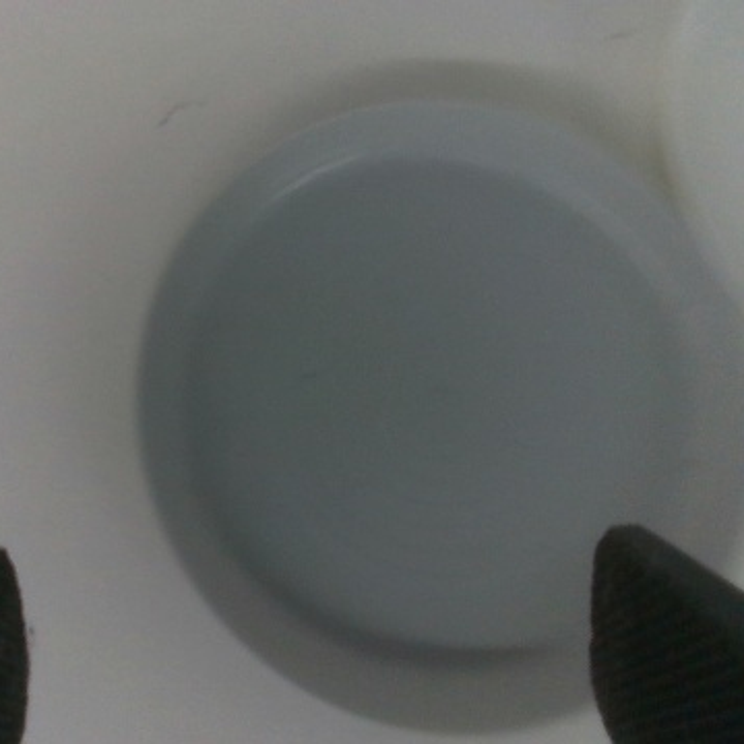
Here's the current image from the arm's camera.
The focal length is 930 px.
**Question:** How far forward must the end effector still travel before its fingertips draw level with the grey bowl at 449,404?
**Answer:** 169 millimetres.

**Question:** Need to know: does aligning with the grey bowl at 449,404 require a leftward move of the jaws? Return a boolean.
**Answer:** false

